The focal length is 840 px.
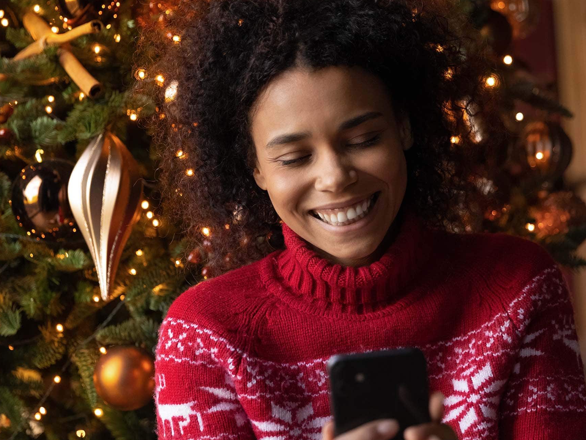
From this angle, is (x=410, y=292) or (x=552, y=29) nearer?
(x=410, y=292)

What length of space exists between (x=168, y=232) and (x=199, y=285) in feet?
1.13

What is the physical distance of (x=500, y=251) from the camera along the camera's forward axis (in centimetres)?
100

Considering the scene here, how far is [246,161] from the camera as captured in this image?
1044 millimetres

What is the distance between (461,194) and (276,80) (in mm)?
376

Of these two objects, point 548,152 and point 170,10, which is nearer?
point 170,10

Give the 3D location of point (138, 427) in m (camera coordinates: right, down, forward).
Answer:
(-0.24, 0.33, 1.34)

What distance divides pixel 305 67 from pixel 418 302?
29 centimetres

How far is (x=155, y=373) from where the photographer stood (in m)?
1.14

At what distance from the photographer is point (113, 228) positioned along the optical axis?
1.20 meters

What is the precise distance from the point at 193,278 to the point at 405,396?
668 millimetres

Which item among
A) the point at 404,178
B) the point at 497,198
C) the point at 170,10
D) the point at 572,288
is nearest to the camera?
the point at 404,178

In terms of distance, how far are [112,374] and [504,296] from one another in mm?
600

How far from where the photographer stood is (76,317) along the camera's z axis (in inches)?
53.4

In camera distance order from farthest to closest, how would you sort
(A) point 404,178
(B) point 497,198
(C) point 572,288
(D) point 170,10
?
(C) point 572,288 → (B) point 497,198 → (D) point 170,10 → (A) point 404,178

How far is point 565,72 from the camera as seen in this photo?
4.36 meters

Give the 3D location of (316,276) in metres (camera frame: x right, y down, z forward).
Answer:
(0.03, 0.06, 0.95)

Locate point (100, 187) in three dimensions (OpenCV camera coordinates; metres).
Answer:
(-0.27, -0.05, 1.21)

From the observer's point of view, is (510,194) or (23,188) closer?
(23,188)

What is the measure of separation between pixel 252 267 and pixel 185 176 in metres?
0.17

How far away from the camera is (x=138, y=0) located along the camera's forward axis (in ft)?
4.40

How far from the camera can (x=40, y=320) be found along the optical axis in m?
1.40

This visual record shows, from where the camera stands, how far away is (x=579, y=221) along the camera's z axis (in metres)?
1.54
